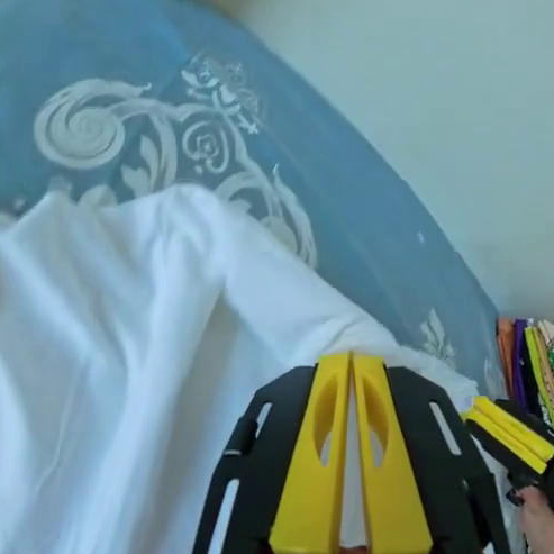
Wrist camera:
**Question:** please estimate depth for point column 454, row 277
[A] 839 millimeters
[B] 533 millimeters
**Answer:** [A] 839 millimeters

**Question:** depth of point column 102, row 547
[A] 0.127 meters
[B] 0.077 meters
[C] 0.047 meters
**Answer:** [A] 0.127 meters

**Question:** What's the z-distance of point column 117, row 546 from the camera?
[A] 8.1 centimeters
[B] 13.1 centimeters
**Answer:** [B] 13.1 centimeters

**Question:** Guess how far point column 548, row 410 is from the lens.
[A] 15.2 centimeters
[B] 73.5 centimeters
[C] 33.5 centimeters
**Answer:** [B] 73.5 centimeters

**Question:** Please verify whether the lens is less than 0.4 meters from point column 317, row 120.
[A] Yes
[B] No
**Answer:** [B] No

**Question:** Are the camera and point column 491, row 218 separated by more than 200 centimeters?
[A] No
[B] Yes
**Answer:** [A] No

